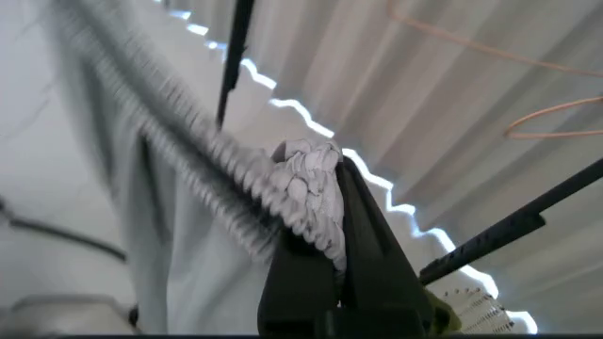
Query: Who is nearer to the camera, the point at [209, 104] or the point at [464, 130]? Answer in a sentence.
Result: That's the point at [464, 130].
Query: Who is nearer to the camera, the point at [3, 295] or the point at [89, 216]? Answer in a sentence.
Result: That's the point at [3, 295].
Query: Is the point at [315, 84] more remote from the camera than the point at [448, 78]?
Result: yes
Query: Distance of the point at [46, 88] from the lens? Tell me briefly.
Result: Maybe 121.9 cm.
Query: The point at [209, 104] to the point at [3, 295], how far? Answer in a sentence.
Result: I'd say 98.3 cm.
